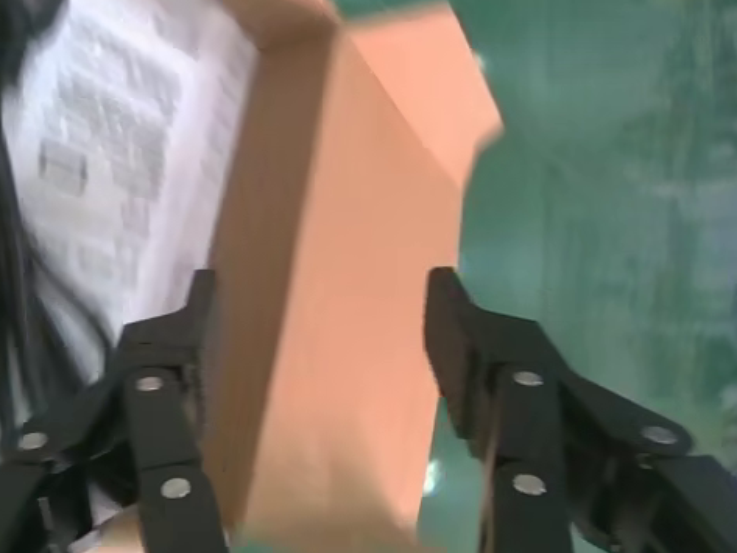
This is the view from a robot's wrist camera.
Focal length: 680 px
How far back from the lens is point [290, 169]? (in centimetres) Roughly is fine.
28
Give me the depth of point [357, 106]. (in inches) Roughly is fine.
12
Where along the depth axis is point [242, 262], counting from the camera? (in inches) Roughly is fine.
11
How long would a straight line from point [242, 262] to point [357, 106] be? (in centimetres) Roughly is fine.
9
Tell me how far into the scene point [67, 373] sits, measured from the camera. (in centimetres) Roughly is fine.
23
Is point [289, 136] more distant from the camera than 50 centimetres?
no
